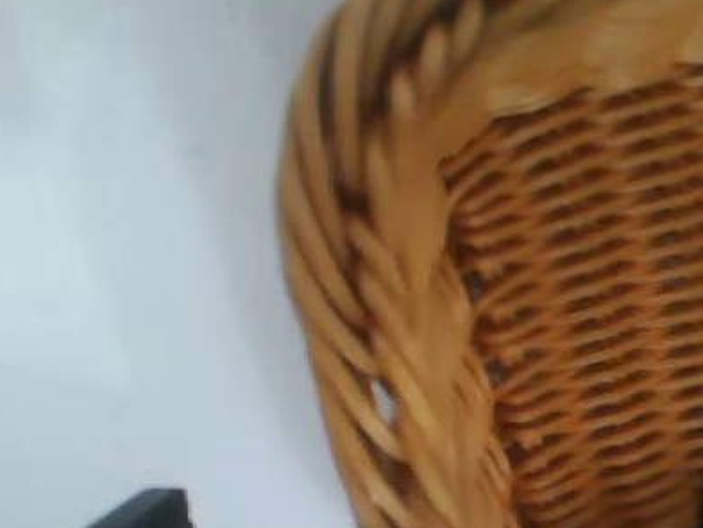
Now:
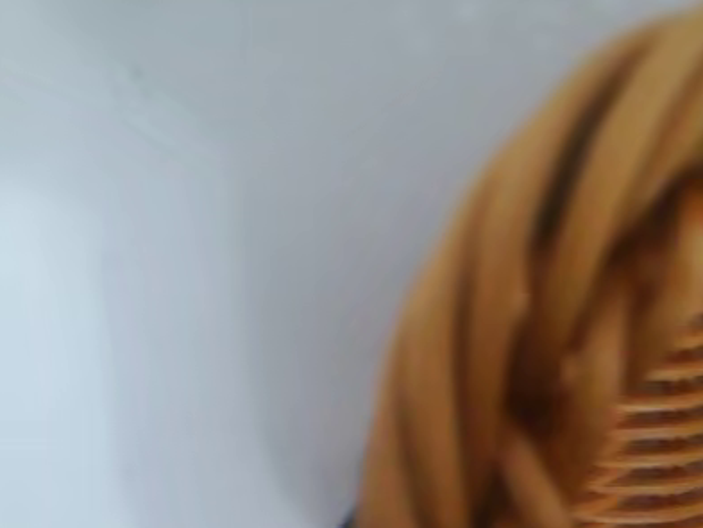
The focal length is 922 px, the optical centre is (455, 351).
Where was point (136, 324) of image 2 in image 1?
[233, 178]
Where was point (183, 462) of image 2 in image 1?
[264, 301]
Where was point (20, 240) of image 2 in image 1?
[146, 101]
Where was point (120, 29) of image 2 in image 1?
out of view
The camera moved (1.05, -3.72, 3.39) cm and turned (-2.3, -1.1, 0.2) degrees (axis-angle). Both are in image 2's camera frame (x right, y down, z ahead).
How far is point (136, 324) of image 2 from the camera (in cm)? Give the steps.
In image 1: (233, 178)
Lens distortion: small
Corrected for the turn = (233, 178) rotated by (2.3, 1.1, -0.2) degrees = (249, 141)
Parallax in y = 141 - 324 = -183 px
Pixels from centre = 141 - 351 = -210 px
Depth = (focal length * move down - pixels from centre * move ahead) / parallax = (922 * (-3.72) - (-210) * 3.39) / (-183) = (-3429.84 - (-711.9)) / (-183) = -2717.94 / (-183) = 14.9 cm
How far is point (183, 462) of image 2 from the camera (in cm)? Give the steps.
In image 1: (264, 301)
Lens distortion: small
Corrected for the turn = (264, 301) rotated by (2.3, 1.1, -0.2) degrees = (282, 265)
Parallax in y = 265 - 462 = -197 px
Pixels from centre = 265 - 351 = -86 px
Depth = (focal length * move down - pixels from centre * move ahead) / parallax = (922 * (-3.72) - (-86) * 3.39) / (-197) = (-3429.84 - (-291.54)) / (-197) = -3138.3 / (-197) = 15.9 cm
